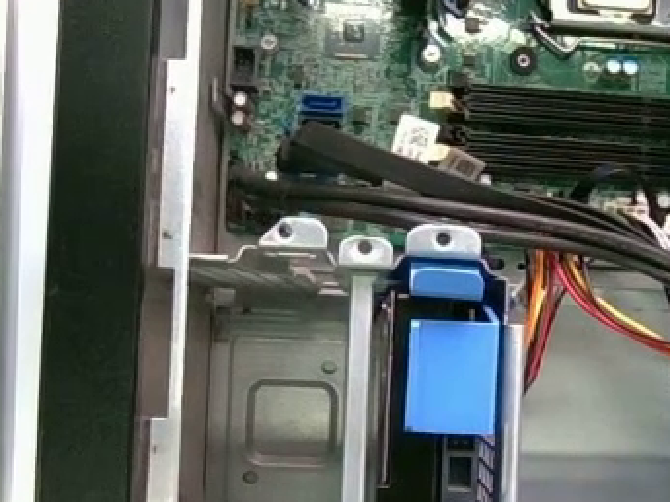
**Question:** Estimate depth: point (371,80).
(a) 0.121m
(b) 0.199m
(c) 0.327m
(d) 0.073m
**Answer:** c

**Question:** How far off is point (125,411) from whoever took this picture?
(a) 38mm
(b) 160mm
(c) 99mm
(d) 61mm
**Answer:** b

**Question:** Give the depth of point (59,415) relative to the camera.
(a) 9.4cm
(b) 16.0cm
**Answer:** b

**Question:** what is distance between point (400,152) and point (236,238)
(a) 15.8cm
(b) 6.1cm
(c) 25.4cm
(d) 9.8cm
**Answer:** d

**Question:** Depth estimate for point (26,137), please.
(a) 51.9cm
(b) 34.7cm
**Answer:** b

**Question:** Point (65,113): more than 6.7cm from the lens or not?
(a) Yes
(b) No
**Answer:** a

